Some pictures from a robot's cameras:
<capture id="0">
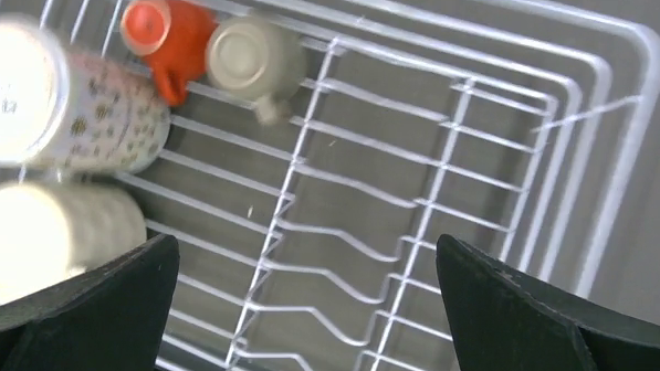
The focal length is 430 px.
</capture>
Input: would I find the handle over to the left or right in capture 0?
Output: left
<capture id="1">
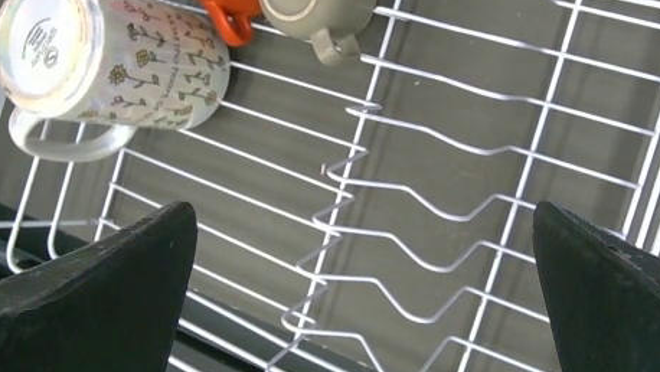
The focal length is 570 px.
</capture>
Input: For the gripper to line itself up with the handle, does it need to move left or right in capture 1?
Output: left
